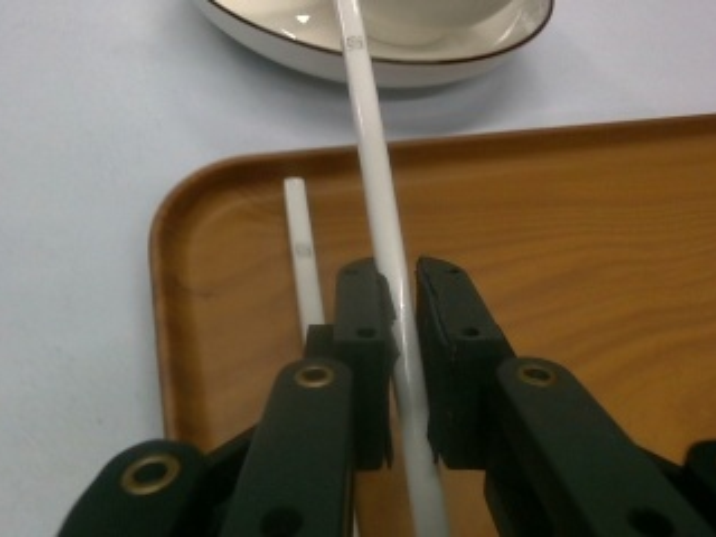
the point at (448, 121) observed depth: 8 inches
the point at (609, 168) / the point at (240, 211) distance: 6 inches
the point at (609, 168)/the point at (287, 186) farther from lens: the point at (609, 168)
